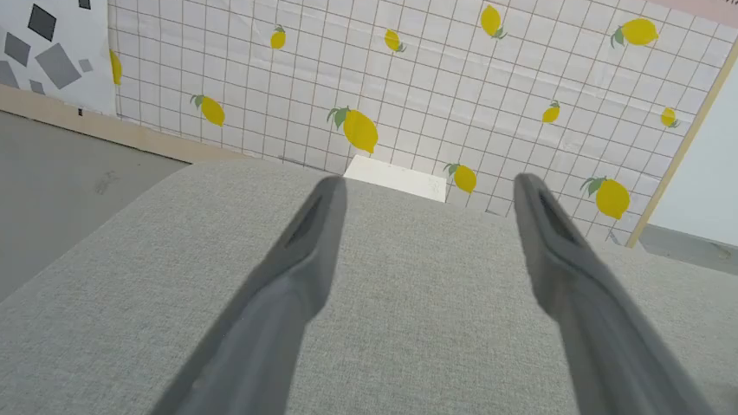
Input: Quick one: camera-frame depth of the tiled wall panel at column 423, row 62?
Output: It's about 33.5 inches away.
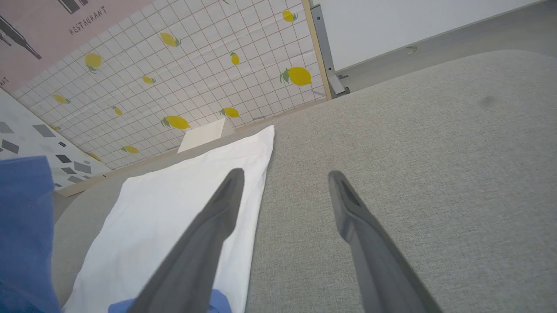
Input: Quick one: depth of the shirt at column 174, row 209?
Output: It's about 13.3 inches away.
